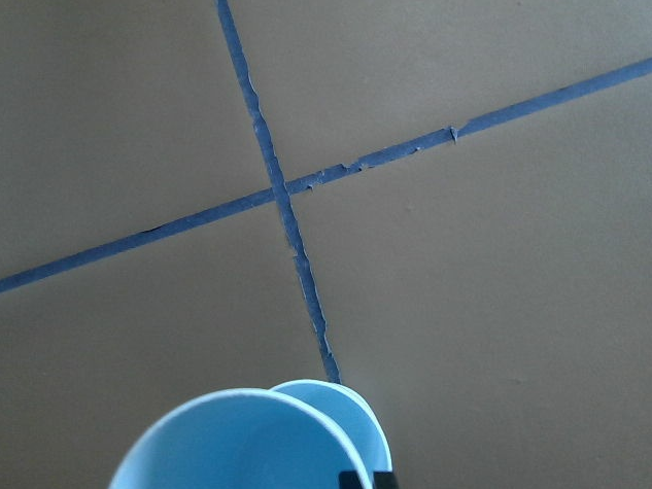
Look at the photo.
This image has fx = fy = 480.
Am I right that the spot at x=524, y=446 is closer to the camera than the spot at x=195, y=193, or not? Yes
Determine whether the spot at x=510, y=172 is located at a distance greater than 100 mm from the camera. Yes
Estimate how far from the lens the spot at x=468, y=97 is. 327 mm
